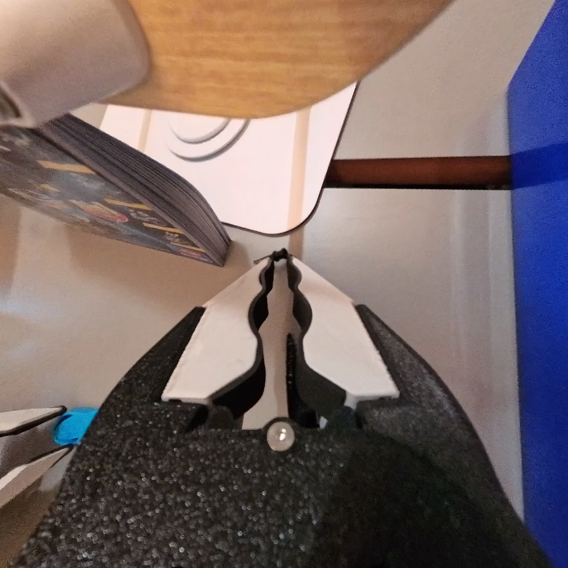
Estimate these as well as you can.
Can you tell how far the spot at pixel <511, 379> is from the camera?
The distance from the camera to the spot at pixel <511, 379> is 12.4 cm.

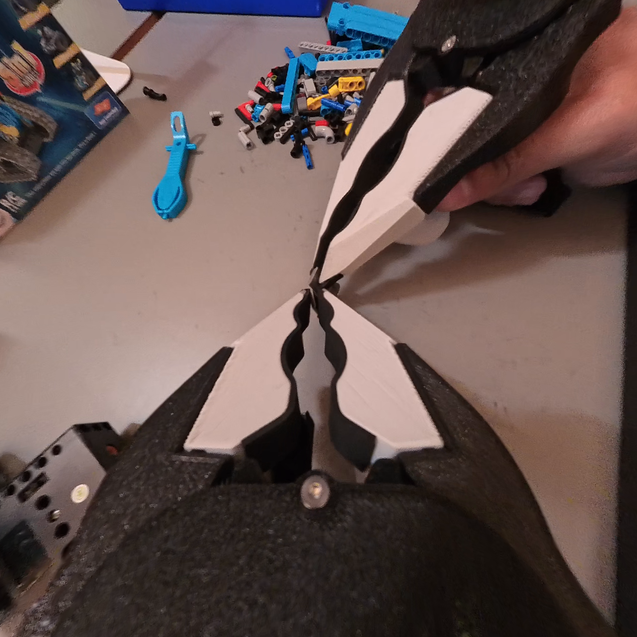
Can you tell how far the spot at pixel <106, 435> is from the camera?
The distance from the camera to the spot at pixel <106, 435> is 14.7 cm.

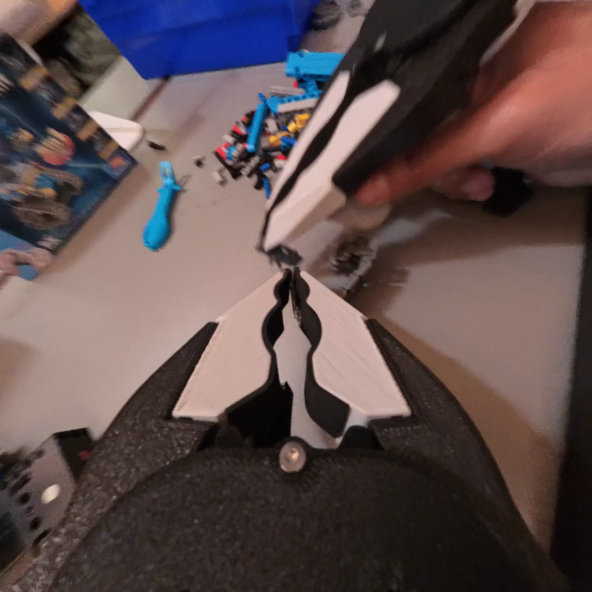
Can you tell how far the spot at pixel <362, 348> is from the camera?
The distance from the camera to the spot at pixel <362, 348> is 8.3 cm.

